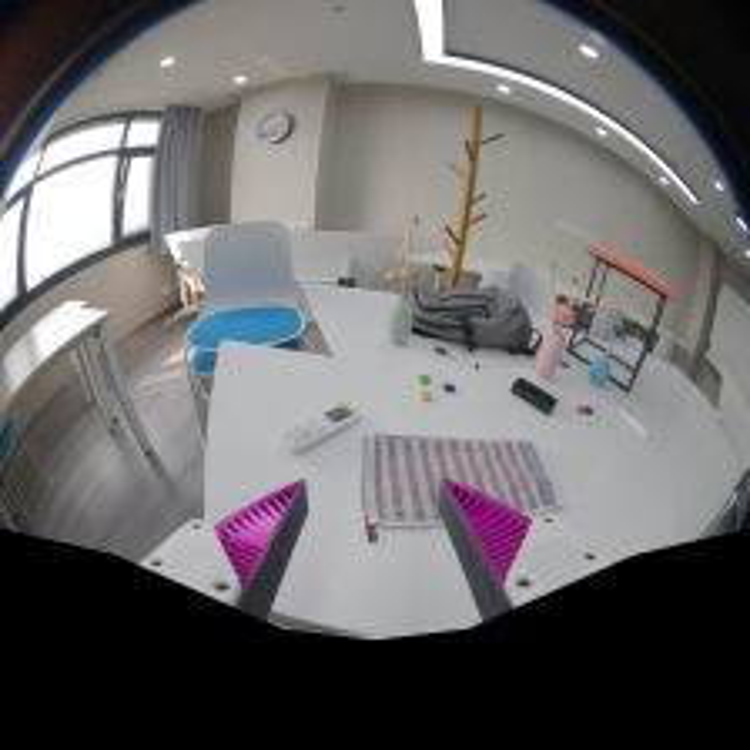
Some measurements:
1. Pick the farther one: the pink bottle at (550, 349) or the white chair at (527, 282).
The white chair.
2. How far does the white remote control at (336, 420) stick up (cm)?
2.8 centimetres.
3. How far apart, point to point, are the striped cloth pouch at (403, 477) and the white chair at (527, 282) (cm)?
171.9 centimetres.
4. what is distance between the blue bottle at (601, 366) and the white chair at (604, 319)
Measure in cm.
190.9 centimetres.
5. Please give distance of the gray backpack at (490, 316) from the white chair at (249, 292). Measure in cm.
97.1 centimetres.
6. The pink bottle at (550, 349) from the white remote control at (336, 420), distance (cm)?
65.5 centimetres.
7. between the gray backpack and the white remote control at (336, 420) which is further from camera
The gray backpack.
